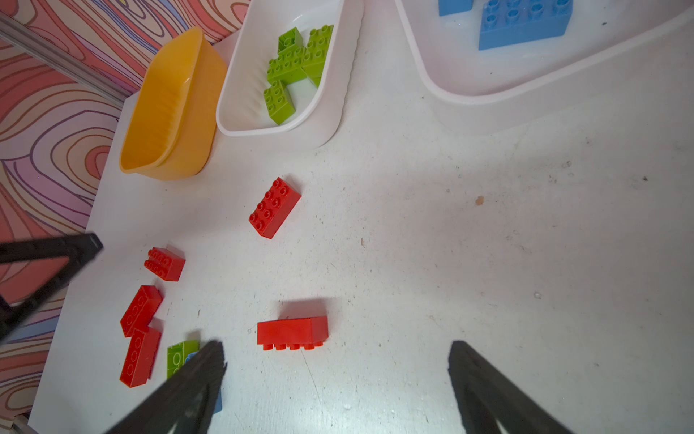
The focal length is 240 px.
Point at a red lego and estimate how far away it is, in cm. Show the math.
Location: (280, 199)
Edges: (257, 231), (289, 186)
Size in pixels = √((289 − 257)² + (231 − 186)²) = 55 px
True size ≈ 6.2 cm
Depth = focal length × true size ÷ size in pixels = 240 × 6.2 ÷ 55 = 27.1 cm
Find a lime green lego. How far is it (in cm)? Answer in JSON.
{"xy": [278, 100], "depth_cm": 32.6}
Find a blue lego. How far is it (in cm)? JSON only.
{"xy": [517, 21], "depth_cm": 20.9}
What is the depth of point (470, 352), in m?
0.084
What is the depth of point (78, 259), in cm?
18.3
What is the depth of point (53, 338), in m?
0.542
